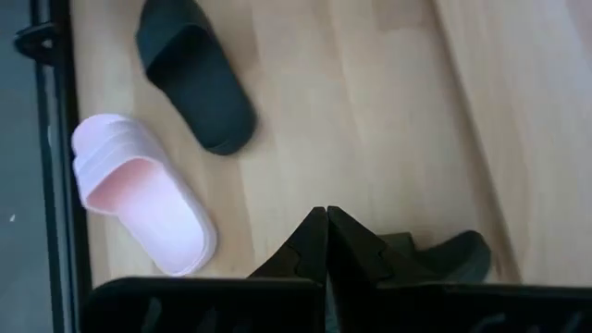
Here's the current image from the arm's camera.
how far behind the black slide near column 452, row 257, depth-wise, is the surface at column 30, row 220?
A: 0.401 metres
B: 0.194 metres
Answer:
B
Depth of the surface at column 437, row 65 from the viewer?
A: 0.678 metres
B: 0.454 metres
C: 0.304 metres
Answer:
C
Camera-wise, the surface at column 483, row 95 or the surface at column 130, row 166, which is closer?
A: the surface at column 483, row 95
B: the surface at column 130, row 166
Answer:
A
